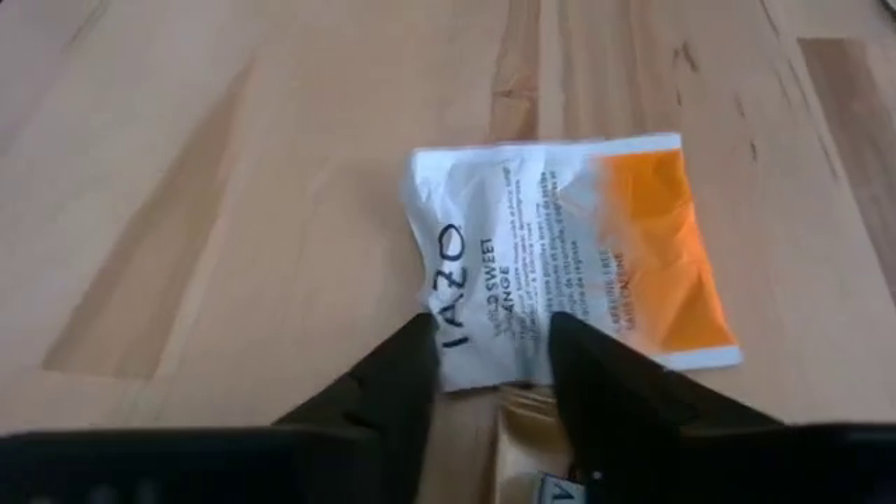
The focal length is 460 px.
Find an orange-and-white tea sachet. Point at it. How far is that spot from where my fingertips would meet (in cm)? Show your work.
Where the fingertips would meet: pixel (500, 329), depth ~ 10.9 cm
Orange-and-white tea sachet: pixel (560, 266), depth ~ 9.2 cm
Ahead = object depth - fingertip depth = 9.2 - 10.9 = -1.7 cm
Right of the fingertips ~ 1.1 cm
Down from the fingertips ~ -1.5 cm
Total distance = sqrt(ahead**2 + right**2 + down**2) = sqrt((-1.7)**2 + 1.1**2 + (-1.5)**2) = 2.5 cm
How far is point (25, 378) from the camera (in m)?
0.091
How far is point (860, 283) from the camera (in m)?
0.095
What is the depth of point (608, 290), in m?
0.090
